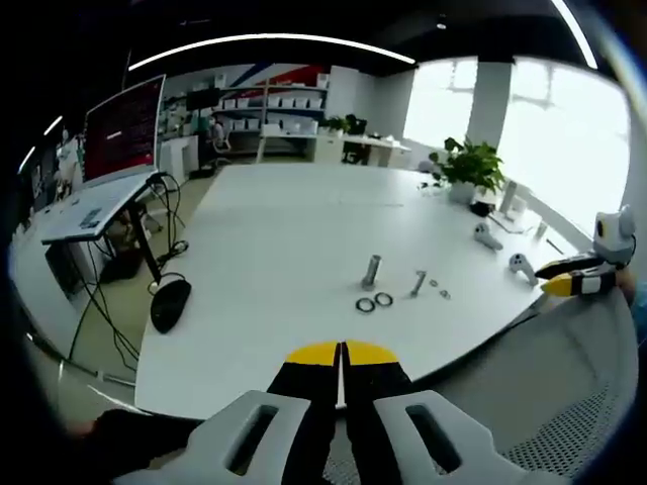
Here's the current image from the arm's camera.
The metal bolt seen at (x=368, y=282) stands 6.4 centimetres high.
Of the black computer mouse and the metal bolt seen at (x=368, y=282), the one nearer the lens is the black computer mouse.
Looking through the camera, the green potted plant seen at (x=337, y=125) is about 315.6 centimetres away.
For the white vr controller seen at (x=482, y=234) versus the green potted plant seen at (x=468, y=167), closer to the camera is the white vr controller.
